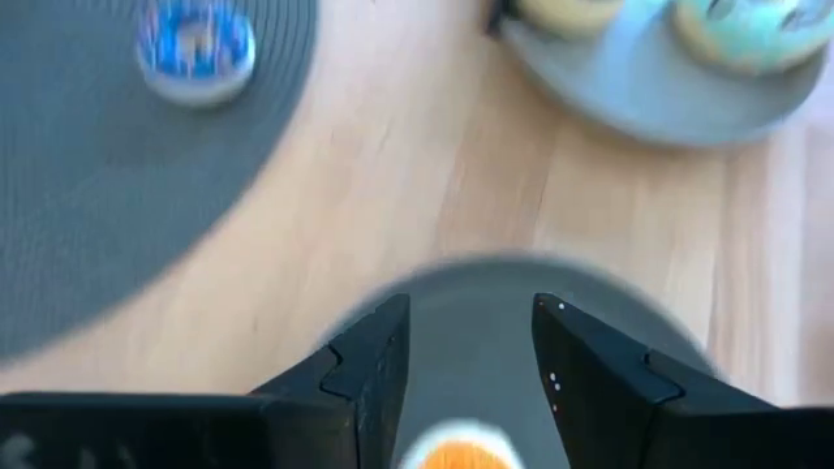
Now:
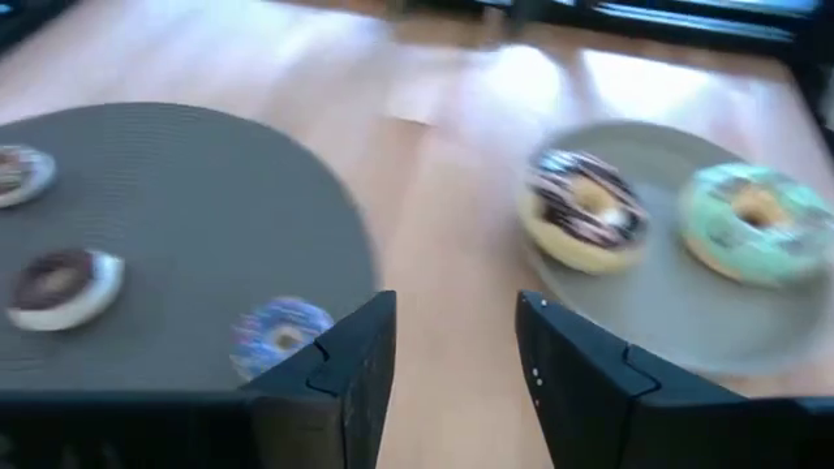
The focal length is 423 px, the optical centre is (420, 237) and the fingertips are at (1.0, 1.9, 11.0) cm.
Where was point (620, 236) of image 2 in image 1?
out of view
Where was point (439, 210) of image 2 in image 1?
out of view
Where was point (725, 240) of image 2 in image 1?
[719, 4]
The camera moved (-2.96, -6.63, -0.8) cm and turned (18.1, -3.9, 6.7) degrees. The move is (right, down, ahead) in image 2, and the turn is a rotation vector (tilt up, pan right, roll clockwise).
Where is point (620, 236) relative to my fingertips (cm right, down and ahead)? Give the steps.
In image 1: out of view, so can't triangulate
Depth: about 25.1 cm
Right of the camera = (x - centre x) * depth / focal length = (620 - 420) * 25.1 / 423 = 11.9 cm
Down from the camera = (y - centre y) * depth / focal length = (236 - 237) * 25.1 / 423 = -0.1 cm
Offset = (right, down, depth) - fingertips = (11.9, -0.1, 25.1) - (1.0, 1.9, 11.0) = (10.9, -2.0, 14.1) cm
If I closed now, would that point be between the fingertips? no
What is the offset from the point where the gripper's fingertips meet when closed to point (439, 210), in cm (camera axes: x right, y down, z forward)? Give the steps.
In image 1: out of view, so can't triangulate
Depth: about 31.8 cm
Right of the camera = (x - centre x) * depth / focal length = (439 - 420) * 31.8 / 423 = 1.4 cm
Down from the camera = (y - centre y) * depth / focal length = (210 - 237) * 31.8 / 423 = -2.0 cm
Offset = (right, down, depth) - fingertips = (1.4, -2.0, 31.8) - (1.0, 1.9, 11.0) = (0.4, -3.9, 20.8) cm
If I closed now, would that point be between the fingertips? no
